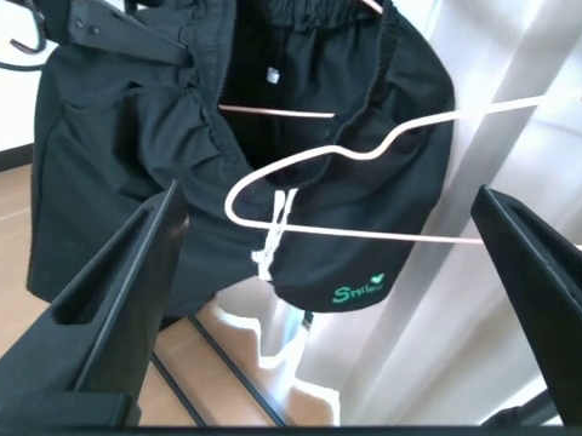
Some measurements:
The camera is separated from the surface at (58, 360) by 78 millimetres.
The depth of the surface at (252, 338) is 1314 millimetres.
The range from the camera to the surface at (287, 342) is 1228 millimetres.
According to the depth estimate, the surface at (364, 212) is 492 millimetres from the camera.
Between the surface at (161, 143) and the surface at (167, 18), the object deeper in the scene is the surface at (161, 143).
